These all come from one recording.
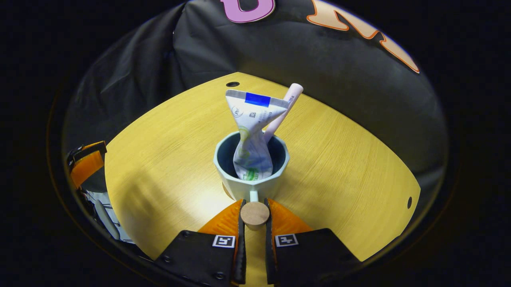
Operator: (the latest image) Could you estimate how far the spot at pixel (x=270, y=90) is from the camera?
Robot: 43.0 centimetres
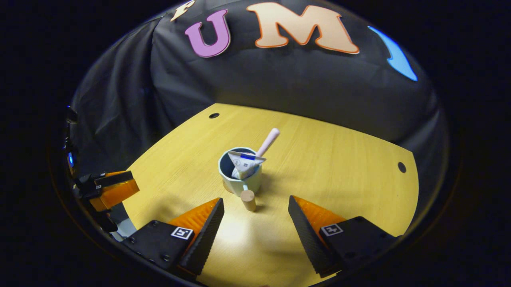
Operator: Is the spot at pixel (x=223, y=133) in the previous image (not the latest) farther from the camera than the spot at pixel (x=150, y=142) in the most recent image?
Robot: no
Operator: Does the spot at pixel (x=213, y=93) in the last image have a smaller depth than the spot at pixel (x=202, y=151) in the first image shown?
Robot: no
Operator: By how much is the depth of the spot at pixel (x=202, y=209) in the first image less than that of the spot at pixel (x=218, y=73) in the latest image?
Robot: 32.0 centimetres
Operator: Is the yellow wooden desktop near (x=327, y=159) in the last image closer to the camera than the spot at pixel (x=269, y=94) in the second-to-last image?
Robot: yes
